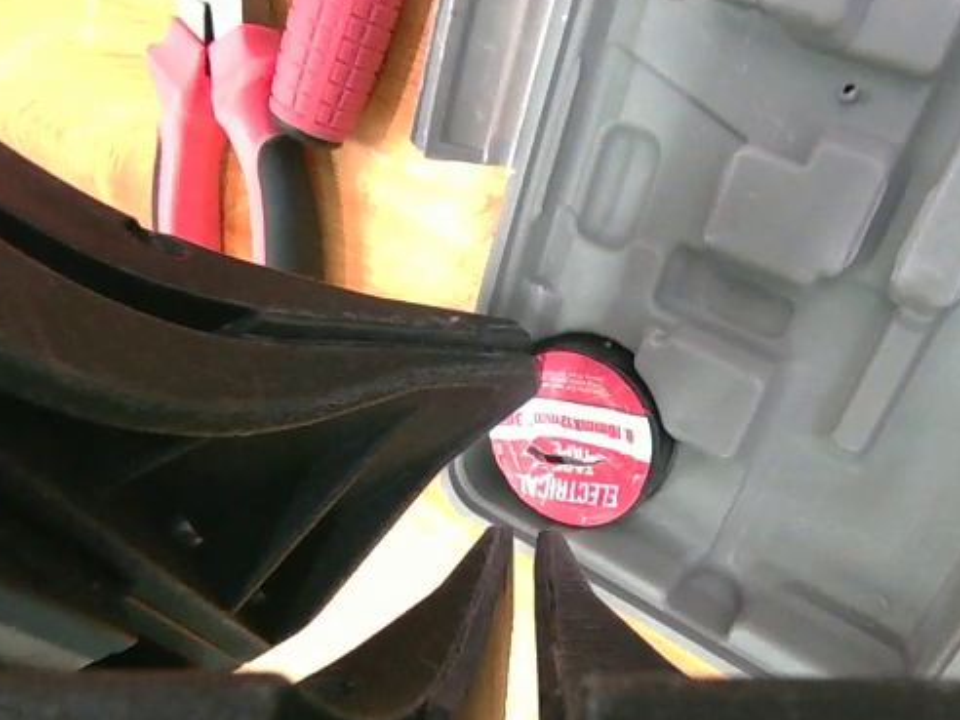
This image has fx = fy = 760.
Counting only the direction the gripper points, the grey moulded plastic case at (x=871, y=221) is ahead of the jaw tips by 38 mm.
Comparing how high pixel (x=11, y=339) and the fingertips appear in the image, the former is higher.
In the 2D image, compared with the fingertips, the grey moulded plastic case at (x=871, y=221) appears higher.
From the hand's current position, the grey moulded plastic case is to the right.
